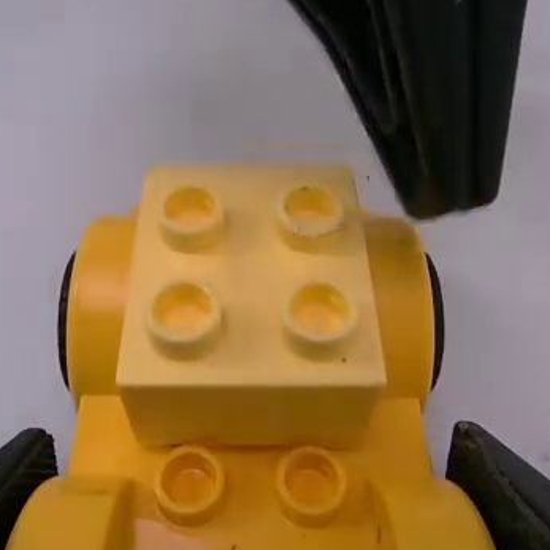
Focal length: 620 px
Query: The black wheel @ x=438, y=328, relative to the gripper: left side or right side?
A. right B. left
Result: A
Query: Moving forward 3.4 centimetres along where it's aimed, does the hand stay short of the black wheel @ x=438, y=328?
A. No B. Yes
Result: A
